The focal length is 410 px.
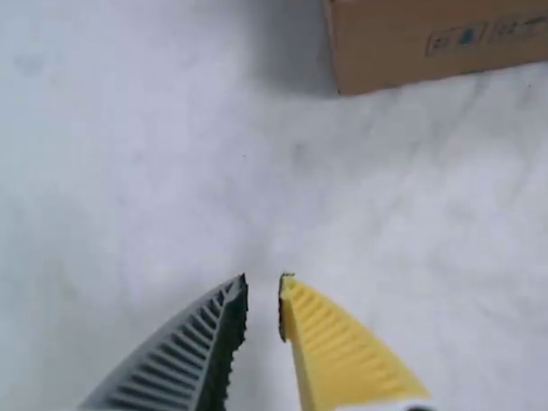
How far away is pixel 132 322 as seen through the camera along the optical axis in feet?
0.615

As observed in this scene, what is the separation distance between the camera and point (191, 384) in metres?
0.087

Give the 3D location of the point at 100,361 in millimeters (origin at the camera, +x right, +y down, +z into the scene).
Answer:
(-78, 71, 186)

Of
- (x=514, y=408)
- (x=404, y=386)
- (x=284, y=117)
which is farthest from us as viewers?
(x=284, y=117)

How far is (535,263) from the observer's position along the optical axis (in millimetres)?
159

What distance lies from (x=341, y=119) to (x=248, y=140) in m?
0.046

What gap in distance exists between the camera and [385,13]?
0.147 m

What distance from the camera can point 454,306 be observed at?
161 mm

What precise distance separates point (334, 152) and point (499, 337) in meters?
0.101

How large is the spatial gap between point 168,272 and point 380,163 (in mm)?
110

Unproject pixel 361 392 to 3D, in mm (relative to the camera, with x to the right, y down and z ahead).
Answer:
(18, 39, 84)

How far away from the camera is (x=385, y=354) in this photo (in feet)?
0.312

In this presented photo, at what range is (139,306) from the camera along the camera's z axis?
0.620 feet

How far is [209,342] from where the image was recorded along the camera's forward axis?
0.328ft

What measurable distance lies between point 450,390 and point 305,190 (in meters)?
0.098

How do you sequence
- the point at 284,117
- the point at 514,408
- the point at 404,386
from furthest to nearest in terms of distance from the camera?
the point at 284,117 > the point at 514,408 > the point at 404,386

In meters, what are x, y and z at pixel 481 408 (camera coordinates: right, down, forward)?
(0.075, 0.073, 0.146)

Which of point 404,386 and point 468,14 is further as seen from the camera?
point 468,14

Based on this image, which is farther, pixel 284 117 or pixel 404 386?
pixel 284 117

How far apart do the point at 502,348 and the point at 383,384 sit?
9.3 cm

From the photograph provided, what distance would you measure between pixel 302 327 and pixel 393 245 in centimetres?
8.0

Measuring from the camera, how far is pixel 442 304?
162 mm

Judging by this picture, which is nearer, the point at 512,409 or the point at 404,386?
the point at 404,386
